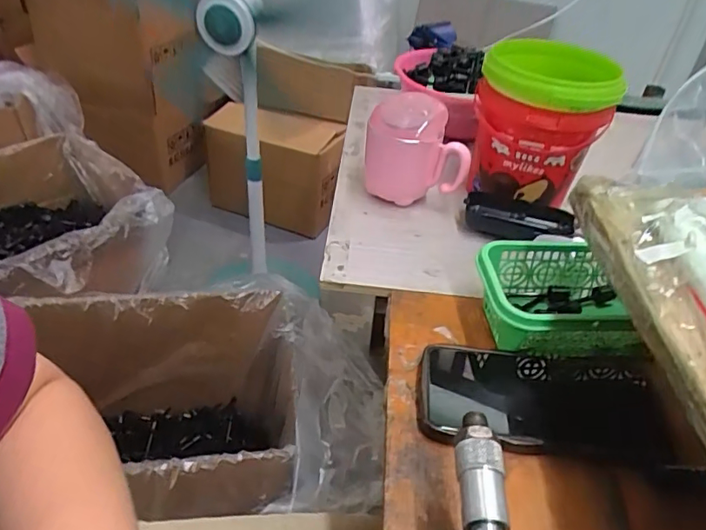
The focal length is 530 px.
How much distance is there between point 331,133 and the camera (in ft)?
4.921

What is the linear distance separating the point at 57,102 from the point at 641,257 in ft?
5.285

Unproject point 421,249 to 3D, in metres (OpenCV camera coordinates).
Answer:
(0.067, -0.015, 0.520)

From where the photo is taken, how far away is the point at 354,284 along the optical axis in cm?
47.3

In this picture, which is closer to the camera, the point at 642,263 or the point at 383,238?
the point at 642,263

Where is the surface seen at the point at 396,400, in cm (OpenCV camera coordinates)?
(3.1, 9.7, 37.4)

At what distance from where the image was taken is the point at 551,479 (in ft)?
1.107

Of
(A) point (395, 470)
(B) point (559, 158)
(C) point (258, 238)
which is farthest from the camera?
(C) point (258, 238)

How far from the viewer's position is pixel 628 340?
39.2 centimetres

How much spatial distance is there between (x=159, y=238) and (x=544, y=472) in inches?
38.67

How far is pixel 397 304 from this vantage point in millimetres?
445

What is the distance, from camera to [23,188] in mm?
1246

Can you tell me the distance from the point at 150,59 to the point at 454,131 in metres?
1.321

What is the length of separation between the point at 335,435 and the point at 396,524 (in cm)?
26.9

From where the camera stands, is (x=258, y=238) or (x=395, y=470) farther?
(x=258, y=238)

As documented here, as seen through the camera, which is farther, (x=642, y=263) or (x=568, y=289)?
(x=568, y=289)

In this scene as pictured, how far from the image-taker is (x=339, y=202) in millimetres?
576

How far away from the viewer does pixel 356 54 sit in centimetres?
166.9

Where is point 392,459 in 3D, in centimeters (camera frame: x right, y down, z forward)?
(2.5, 12.4, 33.6)

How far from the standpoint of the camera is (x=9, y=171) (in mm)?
1234

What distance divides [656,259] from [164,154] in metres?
1.830

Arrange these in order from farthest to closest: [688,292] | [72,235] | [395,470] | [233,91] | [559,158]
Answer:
[233,91], [72,235], [559,158], [395,470], [688,292]

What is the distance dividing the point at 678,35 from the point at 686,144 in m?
1.289
